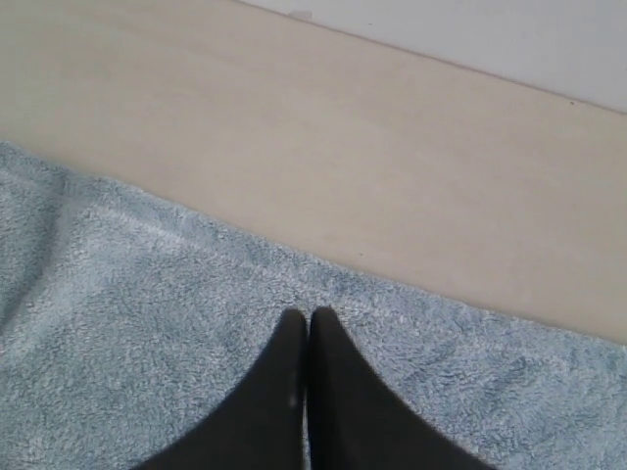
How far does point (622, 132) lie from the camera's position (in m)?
0.358

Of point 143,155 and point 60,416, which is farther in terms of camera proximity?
point 143,155

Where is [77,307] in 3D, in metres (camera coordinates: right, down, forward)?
(-0.147, 0.058, 0.306)

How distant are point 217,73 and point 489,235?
233 mm

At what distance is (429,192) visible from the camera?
0.339m

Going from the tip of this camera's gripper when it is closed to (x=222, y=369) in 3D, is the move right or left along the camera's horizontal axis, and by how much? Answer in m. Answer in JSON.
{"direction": "left", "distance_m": 0.053}

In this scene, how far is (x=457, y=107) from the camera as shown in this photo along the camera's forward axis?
0.365m

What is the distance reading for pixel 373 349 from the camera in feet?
0.984

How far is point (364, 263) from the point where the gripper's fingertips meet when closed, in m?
0.203

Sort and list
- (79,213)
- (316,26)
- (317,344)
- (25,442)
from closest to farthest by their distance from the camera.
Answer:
(317,344)
(25,442)
(79,213)
(316,26)

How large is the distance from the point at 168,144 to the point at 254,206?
0.079 metres

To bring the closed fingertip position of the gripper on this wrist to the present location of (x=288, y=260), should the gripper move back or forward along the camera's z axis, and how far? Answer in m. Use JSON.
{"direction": "forward", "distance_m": 0.198}

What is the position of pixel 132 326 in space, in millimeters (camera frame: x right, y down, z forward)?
(-111, 69, 302)

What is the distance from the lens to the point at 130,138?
0.351m

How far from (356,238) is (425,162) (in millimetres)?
78

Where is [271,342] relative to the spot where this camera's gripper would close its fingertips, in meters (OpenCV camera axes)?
(-0.007, -0.006, -0.023)

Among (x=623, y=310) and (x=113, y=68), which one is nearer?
(x=623, y=310)

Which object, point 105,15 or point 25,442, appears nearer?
point 25,442

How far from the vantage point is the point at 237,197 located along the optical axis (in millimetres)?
336

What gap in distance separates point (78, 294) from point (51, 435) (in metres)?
0.082

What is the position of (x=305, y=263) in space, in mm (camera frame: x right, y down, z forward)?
(-4, 32, 318)

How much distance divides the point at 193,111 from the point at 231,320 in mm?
159

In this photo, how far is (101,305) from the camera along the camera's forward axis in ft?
1.006

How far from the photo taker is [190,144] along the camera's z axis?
13.79 inches

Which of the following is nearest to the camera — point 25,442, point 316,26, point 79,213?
point 25,442

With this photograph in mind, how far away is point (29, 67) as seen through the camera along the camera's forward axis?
0.373 metres

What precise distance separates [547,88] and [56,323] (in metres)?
0.385
